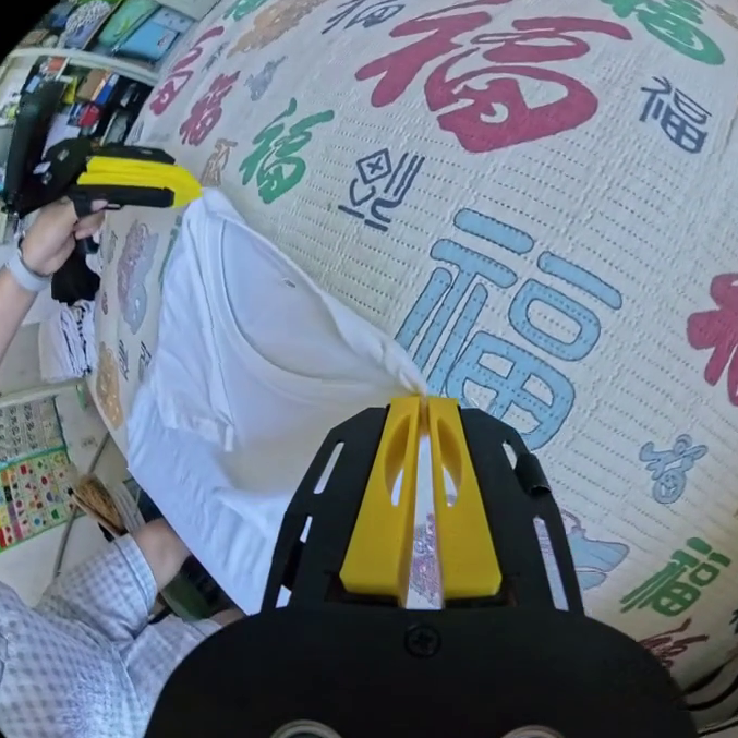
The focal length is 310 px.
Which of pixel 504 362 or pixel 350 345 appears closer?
pixel 504 362

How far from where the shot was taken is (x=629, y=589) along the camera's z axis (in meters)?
0.159

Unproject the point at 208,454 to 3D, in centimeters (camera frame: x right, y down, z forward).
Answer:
(-21.9, 10.6, 37.9)

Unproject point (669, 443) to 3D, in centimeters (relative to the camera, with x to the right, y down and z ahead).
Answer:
(21.0, 4.7, 14.2)

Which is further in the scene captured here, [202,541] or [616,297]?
[202,541]

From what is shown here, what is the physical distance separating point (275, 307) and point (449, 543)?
10.37 inches

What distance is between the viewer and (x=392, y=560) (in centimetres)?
5.9

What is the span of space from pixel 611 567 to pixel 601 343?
0.193 meters

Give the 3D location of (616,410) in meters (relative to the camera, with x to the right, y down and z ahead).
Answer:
(0.166, 0.024, 0.161)

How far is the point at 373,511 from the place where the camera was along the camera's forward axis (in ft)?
0.234

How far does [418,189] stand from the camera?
0.207m

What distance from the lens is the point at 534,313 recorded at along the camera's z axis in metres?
0.181

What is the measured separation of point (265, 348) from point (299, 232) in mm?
111

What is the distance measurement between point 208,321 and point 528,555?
1.198ft

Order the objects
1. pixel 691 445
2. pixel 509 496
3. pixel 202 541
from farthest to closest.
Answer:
1. pixel 202 541
2. pixel 691 445
3. pixel 509 496

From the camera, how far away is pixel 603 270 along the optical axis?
0.156 m

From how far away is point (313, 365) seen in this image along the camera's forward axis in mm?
268

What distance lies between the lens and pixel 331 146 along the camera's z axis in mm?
237

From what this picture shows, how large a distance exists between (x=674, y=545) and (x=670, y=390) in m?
0.142

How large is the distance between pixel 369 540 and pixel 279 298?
0.821 ft

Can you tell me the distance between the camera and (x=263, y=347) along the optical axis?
29.6 centimetres

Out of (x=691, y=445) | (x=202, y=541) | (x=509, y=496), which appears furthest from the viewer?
(x=202, y=541)

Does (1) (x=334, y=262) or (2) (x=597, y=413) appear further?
(1) (x=334, y=262)
